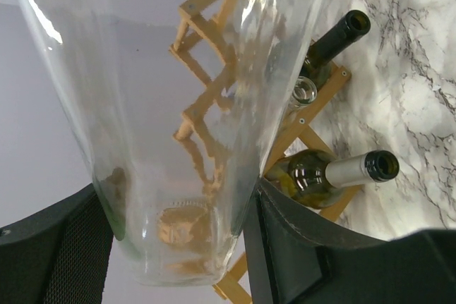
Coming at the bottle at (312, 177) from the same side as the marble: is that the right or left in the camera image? right
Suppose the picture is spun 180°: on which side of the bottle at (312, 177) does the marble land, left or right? left
